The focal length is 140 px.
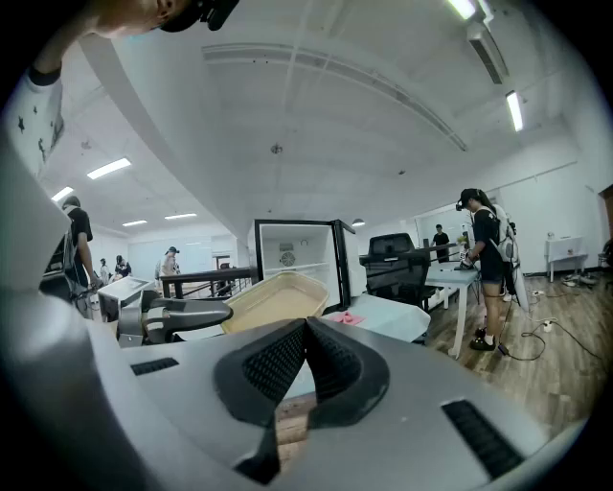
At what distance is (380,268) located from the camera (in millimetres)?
1005

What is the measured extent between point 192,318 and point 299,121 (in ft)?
10.39

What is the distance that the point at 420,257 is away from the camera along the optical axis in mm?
823

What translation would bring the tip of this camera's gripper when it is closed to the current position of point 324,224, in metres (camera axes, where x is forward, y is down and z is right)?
(0.625, -0.170, 0.090)

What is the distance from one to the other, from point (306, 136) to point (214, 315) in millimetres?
3351

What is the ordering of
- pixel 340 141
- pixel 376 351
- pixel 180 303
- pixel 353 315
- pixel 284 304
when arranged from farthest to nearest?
pixel 340 141, pixel 353 315, pixel 284 304, pixel 180 303, pixel 376 351

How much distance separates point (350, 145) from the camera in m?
2.87

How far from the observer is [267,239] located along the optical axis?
0.79 m

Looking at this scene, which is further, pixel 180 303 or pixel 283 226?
pixel 283 226

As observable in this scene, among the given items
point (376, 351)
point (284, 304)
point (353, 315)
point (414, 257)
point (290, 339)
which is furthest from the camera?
point (414, 257)

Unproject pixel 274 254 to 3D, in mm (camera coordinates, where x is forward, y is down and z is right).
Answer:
(795, 39, -187)

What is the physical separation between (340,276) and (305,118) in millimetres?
2896

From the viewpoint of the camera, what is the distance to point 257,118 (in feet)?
6.15

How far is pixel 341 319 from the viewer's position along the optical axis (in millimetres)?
561

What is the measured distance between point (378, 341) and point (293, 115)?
3.11 m

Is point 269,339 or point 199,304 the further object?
point 199,304

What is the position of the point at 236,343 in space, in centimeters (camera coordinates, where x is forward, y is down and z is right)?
(6.4, 5.1, -3.8)

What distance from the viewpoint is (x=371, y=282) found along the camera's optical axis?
109.6cm

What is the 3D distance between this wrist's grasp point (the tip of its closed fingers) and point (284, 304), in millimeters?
117

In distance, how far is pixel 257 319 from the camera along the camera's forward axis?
0.18m

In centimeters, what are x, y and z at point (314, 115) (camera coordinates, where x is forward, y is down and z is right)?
(211.0, -241.7, 12.2)

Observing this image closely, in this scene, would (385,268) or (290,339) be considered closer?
(290,339)

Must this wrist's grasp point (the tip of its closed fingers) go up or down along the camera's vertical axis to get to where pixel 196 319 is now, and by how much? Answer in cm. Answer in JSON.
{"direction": "down", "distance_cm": 2.8}

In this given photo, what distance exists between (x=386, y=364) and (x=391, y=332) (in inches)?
24.72

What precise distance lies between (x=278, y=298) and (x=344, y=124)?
3.39 m

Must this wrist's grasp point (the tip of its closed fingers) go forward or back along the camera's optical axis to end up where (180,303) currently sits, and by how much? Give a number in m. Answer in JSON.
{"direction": "forward", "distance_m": 0.028}

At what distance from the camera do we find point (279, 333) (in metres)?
0.08
